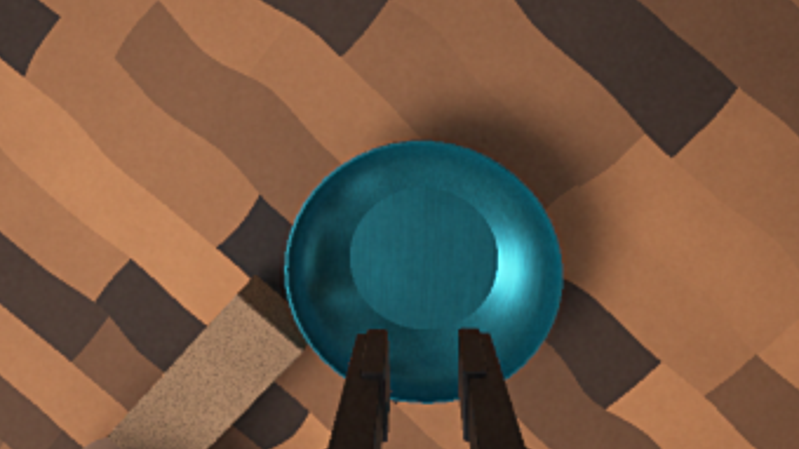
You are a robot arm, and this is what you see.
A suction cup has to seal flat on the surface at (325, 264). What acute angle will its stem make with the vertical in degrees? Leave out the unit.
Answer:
32
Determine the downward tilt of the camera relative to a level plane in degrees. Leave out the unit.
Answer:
74
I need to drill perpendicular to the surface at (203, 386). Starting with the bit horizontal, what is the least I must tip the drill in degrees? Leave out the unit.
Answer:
90
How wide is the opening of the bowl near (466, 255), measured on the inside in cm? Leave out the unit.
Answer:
12.1
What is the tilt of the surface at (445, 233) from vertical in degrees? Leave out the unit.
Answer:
90
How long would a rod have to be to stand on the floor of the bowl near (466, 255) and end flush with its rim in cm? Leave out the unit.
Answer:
2.7
